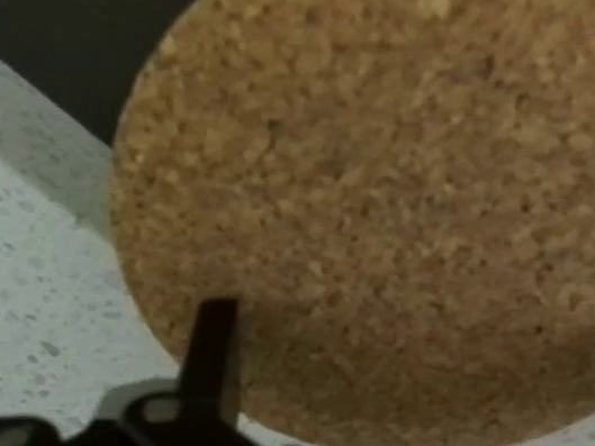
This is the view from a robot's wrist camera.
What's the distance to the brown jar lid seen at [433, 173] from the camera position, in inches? 5.4 in
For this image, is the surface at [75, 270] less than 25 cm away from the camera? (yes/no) yes
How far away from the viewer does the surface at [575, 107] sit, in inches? 5.1 in
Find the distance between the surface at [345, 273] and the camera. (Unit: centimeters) 14.8 cm
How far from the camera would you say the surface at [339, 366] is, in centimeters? 15.9 cm
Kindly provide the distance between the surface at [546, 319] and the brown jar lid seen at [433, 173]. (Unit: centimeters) 3.7 cm
